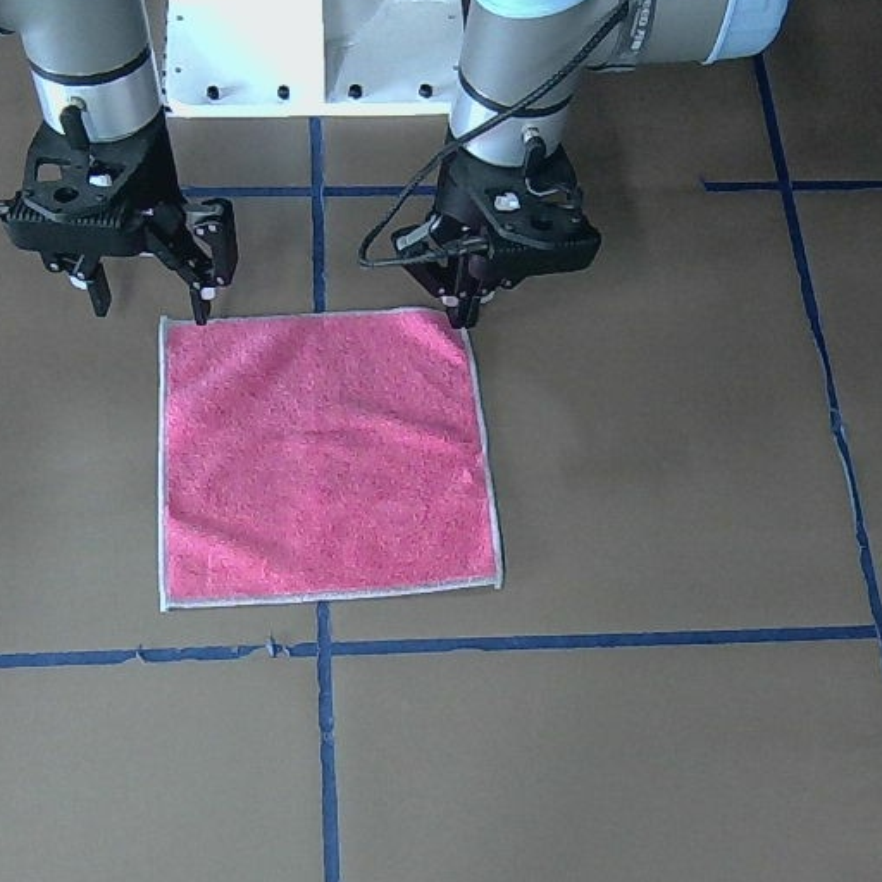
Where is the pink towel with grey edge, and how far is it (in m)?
(331, 455), 0.890 m
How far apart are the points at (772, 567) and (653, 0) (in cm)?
40.6
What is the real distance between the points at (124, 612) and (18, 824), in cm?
15.7
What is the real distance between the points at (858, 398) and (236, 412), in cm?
48.5
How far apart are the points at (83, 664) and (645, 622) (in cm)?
39.6
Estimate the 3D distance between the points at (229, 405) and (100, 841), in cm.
32.8
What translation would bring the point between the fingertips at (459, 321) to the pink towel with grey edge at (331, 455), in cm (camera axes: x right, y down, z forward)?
-9.8, 10.9, -5.2
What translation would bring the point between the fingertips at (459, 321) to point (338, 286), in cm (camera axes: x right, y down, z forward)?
-9.7, -3.1, 1.8
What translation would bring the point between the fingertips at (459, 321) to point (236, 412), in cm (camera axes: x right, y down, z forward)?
-17.1, 7.5, -3.9
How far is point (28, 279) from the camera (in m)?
0.951
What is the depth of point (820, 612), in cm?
85.8
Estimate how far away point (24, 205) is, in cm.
72.5
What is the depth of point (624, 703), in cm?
82.9
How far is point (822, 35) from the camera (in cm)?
109.3
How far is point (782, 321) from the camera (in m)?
0.964
